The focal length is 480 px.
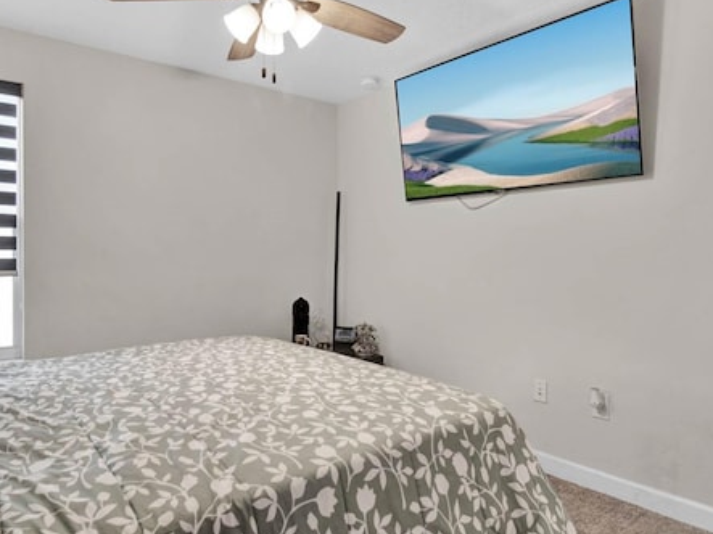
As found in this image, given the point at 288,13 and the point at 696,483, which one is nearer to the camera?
the point at 288,13

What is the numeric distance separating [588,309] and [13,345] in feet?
9.82

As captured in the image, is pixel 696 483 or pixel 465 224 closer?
pixel 696 483

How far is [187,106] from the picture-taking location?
2974 millimetres

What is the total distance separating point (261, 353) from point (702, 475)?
193cm

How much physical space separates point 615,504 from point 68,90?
345 centimetres

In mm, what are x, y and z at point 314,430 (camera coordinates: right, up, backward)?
(-114, -423, -1247)

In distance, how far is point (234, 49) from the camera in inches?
81.0

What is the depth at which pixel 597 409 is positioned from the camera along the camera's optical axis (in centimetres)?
252

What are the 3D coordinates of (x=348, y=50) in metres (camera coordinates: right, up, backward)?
(-0.06, 1.24, -2.80)

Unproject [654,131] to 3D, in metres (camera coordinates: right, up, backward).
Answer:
(1.29, 0.60, -2.32)

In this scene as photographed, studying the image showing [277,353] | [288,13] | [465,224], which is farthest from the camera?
[465,224]

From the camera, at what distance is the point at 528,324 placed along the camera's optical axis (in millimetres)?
2758

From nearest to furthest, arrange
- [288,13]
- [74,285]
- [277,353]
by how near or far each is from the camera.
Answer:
[288,13]
[277,353]
[74,285]

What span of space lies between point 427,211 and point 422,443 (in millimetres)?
2118

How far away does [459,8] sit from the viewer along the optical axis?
95.3 inches

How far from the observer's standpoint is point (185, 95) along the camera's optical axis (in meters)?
2.96

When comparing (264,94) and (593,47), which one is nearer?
(593,47)

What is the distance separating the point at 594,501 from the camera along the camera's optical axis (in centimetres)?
240

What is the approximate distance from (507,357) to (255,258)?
1.73m

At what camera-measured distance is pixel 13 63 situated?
2.33 meters

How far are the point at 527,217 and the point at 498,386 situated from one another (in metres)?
0.97

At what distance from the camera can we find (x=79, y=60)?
254 centimetres
